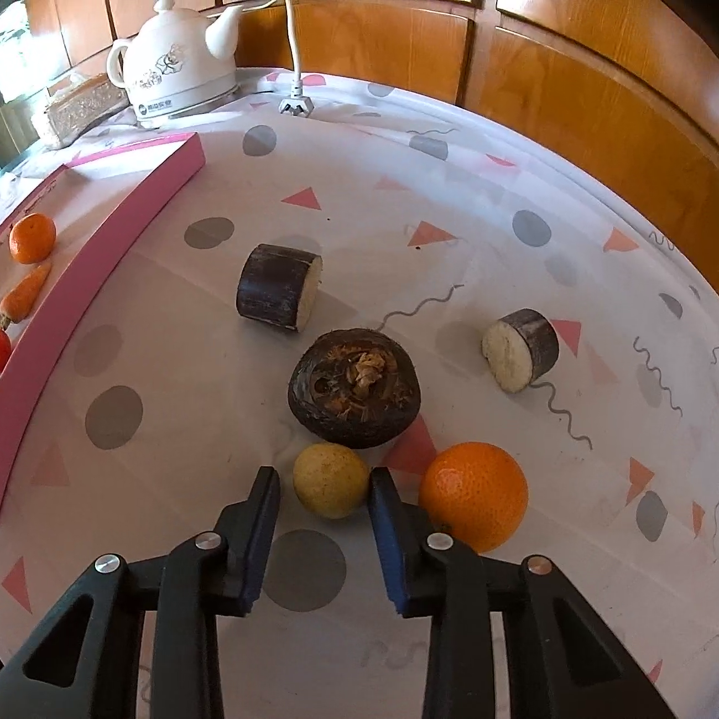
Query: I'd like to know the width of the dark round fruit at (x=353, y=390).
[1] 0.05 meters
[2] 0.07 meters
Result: 1
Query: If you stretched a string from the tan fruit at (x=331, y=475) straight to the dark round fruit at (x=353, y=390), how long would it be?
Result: 0.03 meters
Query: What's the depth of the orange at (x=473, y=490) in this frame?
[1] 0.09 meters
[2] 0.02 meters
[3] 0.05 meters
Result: 1
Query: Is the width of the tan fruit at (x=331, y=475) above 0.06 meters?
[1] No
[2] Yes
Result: 1
